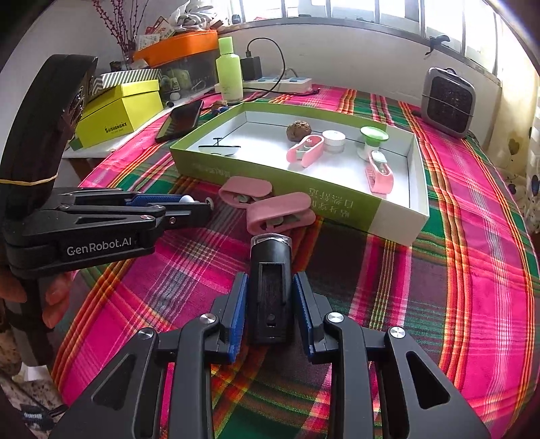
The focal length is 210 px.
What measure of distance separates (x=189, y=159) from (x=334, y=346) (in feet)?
0.63

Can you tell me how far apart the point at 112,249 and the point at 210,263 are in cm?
7.7

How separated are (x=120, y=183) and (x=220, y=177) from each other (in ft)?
0.57

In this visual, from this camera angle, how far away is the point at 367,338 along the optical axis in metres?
0.07

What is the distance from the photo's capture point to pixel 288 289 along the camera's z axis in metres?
0.11

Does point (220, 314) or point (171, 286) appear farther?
point (171, 286)

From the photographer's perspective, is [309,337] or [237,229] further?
[237,229]

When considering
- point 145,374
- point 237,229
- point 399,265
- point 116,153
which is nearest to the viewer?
point 145,374

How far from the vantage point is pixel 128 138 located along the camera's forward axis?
36.1 centimetres

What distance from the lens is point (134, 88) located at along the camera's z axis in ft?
1.09

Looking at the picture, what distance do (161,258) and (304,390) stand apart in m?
0.14

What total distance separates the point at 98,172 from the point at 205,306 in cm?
34.6

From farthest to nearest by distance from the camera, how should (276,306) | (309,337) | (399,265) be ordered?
(399,265), (276,306), (309,337)

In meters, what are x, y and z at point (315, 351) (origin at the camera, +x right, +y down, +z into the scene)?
(0.017, 0.045, 0.064)

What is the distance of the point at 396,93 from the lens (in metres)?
0.43

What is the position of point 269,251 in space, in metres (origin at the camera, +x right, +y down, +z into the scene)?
(0.001, 0.014, 0.118)

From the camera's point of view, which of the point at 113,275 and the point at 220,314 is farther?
the point at 113,275

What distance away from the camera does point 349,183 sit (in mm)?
182

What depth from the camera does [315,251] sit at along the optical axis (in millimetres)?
143

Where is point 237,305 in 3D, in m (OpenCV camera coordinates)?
(-0.014, 0.035, 0.087)

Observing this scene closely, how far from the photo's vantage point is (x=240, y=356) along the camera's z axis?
0.10 meters

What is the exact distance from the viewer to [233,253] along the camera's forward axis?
148mm

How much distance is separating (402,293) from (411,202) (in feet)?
0.29
